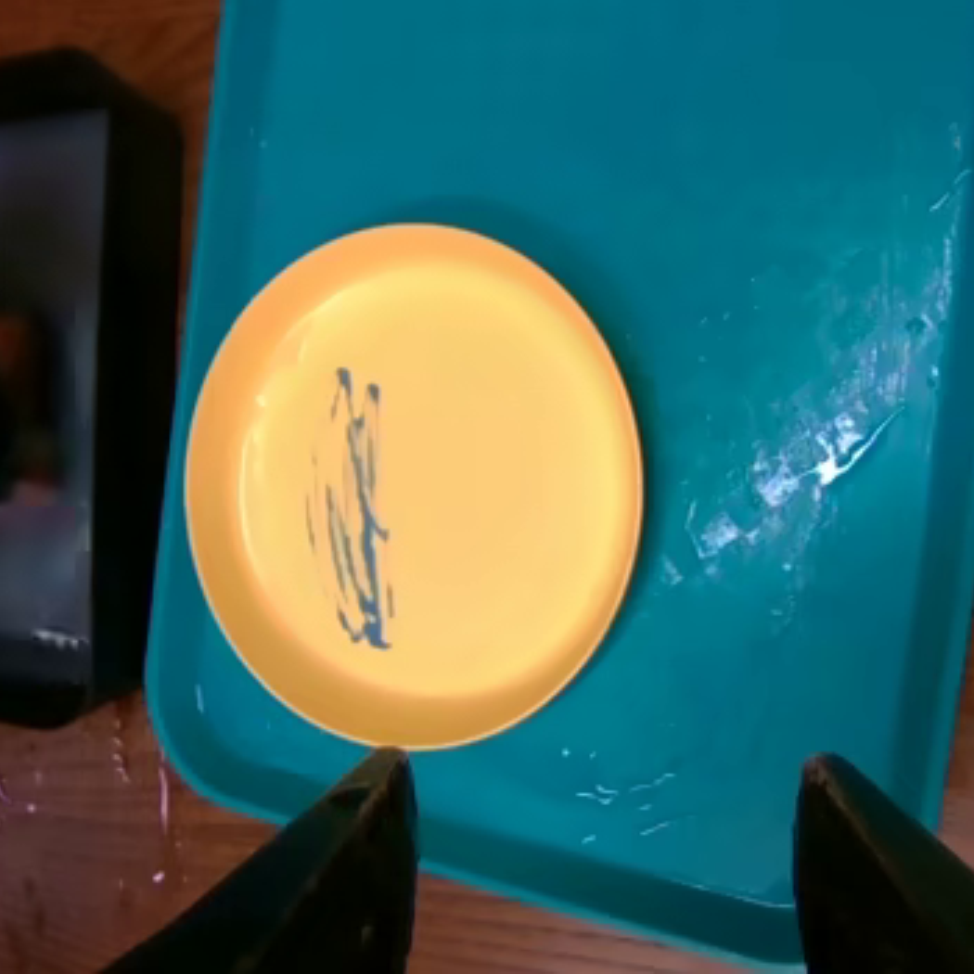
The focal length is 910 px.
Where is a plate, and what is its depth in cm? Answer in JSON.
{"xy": [416, 468], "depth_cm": 33.5}
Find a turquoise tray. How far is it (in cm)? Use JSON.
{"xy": [736, 140], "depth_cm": 30.2}
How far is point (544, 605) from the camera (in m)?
0.318
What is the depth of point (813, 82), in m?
0.294
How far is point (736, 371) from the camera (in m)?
0.300
